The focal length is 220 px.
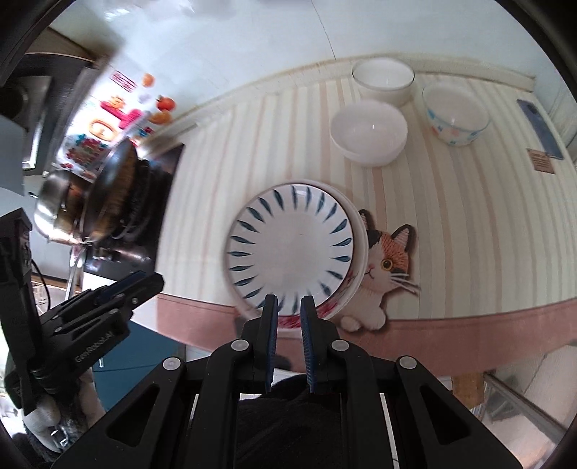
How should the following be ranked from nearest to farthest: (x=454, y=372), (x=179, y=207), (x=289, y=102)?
(x=454, y=372) < (x=289, y=102) < (x=179, y=207)

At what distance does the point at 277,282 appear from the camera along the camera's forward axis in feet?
0.98

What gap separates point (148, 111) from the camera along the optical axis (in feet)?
1.52

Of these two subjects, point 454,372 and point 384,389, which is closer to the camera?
point 384,389

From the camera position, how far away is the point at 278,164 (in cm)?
37.7

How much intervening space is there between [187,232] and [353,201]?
12.79 inches

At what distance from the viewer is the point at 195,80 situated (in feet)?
1.28

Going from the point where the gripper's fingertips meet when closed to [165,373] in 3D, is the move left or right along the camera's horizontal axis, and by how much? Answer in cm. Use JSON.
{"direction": "left", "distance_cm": 4.1}

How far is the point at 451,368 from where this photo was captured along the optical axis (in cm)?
19.9

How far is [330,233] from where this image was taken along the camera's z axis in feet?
0.93

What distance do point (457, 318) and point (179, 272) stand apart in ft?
1.58

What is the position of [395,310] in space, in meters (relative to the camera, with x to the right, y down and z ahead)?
(0.140, 0.084, 0.253)

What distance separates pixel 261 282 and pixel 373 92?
0.35m

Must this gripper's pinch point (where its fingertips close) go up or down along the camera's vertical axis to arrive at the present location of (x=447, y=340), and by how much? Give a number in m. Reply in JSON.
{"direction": "down", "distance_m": 0.087}

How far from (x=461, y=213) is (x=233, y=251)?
0.34 meters

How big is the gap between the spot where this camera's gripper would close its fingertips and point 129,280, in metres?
0.14

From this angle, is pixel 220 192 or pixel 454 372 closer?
pixel 454 372

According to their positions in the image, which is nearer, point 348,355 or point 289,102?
point 348,355

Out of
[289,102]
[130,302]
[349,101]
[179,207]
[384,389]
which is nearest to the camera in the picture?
[384,389]

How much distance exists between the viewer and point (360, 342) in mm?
260

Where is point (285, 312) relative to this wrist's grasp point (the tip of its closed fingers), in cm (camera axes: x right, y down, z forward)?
(-0.3, 4.8, 14.0)

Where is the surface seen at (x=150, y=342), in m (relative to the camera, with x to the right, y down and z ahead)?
(-0.750, 0.538, 0.980)

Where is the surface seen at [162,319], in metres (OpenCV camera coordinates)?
(-0.264, 0.159, 0.404)

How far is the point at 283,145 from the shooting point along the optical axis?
1.259 feet

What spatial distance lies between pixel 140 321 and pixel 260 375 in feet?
1.73

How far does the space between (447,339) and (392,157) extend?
0.852ft

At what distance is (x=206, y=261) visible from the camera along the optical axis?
15.33 inches
